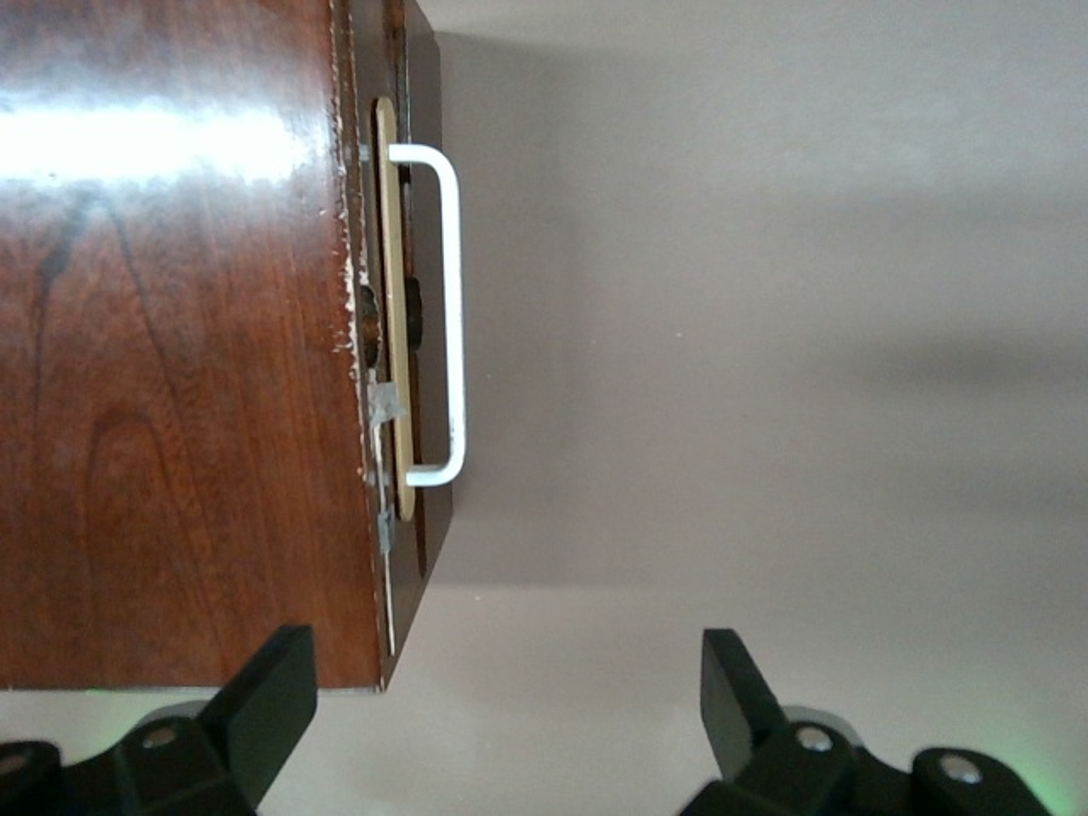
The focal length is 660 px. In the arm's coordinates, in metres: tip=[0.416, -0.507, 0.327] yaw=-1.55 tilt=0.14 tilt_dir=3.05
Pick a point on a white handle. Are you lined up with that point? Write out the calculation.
White handle: at (405, 153)
Spot straight below the gripper: (542, 395)
Error right in the image ≈ -0.056 m
Error up in the image ≈ 0.146 m
Image right, in the arm's axes = (cos(yaw), sin(yaw)) = (cos(-1.55), sin(-1.55)) = (0.021, -1.000)
Image up, in the arm's axes = (-sin(yaw), cos(yaw)) = (1.000, 0.021)
Move = error right × image right + error up × image up = -0.056 × (0.021, -1.000) + 0.146 × (1.000, 0.021) = (0.145, 0.059) m
Goal = tip + move = (0.416, -0.507) + (0.145, 0.059) = (0.561, -0.448) m
Length of the move = √(0.145² + 0.059²) = 0.157 m
Lined up (within 0.02 m)? 0.157 ≥ 0.02, so no
